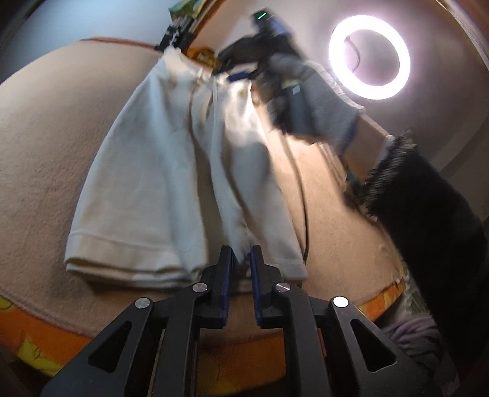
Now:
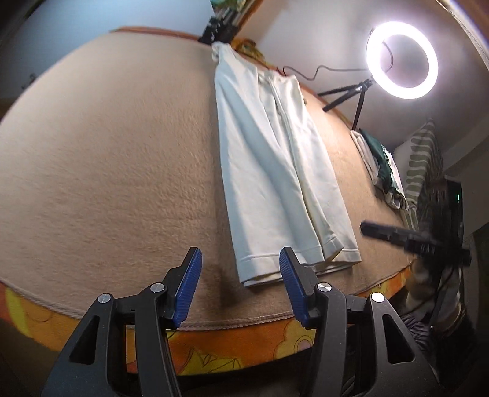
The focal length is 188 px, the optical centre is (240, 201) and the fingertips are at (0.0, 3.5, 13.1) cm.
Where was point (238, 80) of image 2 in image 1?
[169, 76]
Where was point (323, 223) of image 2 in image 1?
[232, 219]
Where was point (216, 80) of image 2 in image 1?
[146, 76]
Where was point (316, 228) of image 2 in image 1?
[214, 223]
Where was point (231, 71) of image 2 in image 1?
[165, 69]
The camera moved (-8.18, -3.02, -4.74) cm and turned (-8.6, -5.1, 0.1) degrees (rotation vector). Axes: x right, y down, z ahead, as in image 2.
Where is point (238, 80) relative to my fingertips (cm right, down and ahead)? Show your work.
Same point in image 1: (169, 76)
Lens distortion: too large to triangulate
Depth by eye ~ 23.7 cm
Right of the camera ~ -0.3 cm
Down from the camera ~ -18.1 cm
From the fingertips = (right, down, depth) - fingertips = (-0.3, -18.1, 23.7) - (0.0, 3.5, 13.1) = (-0.3, -21.6, 10.6) cm
Between the fingers? no
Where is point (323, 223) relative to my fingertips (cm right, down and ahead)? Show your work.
Same point in image 1: (232, 219)
Lens distortion: too large to triangulate
Depth by eye ~ 18.4 cm
Right of the camera ~ 8.8 cm
Down from the camera ~ 2.3 cm
From the fingertips = (right, down, depth) - fingertips = (8.8, 2.3, 18.4) - (0.0, 3.5, 13.1) = (8.8, -1.2, 5.3) cm
Between the fingers? no
